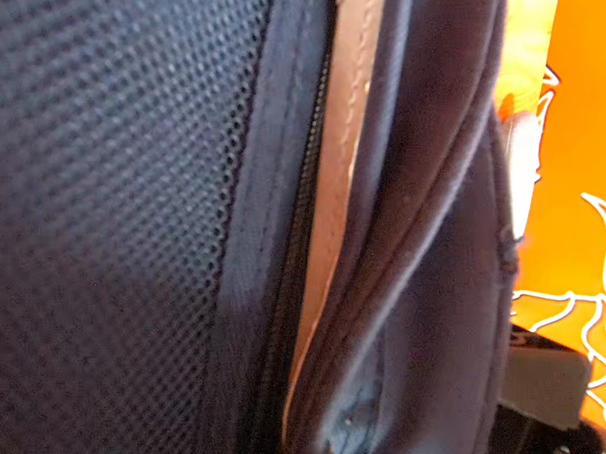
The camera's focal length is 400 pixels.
The distance between the camera and the point at (590,29) comes out to 56.3 cm.
When the point at (540,76) and the point at (576,430) are compared by camera distance, the farther is the point at (540,76).
The estimated depth of the point at (352,253) from the camera is 8.1 cm.
As the crow flies, the point at (576,430) to the point at (327,246) is 11.4 cm.
The point at (278,431) has a depth from the camera of 8.6 cm.
The Euclidean distance from the point at (352,253) to the point at (540,76) measures 56.6 cm.
